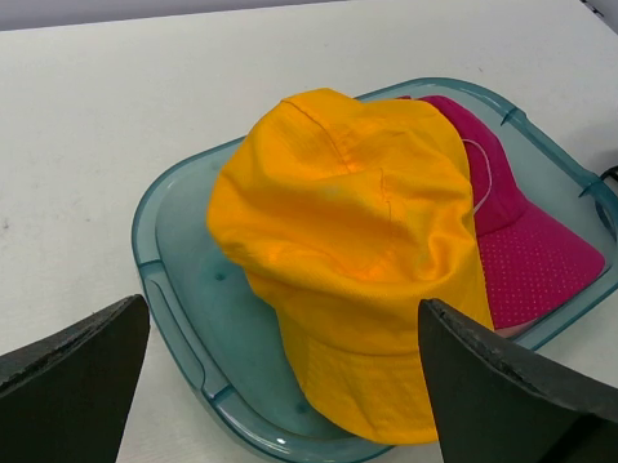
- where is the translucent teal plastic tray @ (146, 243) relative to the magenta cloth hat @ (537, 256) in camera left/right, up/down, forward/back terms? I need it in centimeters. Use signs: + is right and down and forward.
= -27.1, -0.9, -2.4
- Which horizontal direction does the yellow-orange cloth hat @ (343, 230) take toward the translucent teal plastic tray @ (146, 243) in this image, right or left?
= left
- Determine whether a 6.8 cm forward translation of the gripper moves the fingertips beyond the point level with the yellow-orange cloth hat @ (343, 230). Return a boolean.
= False
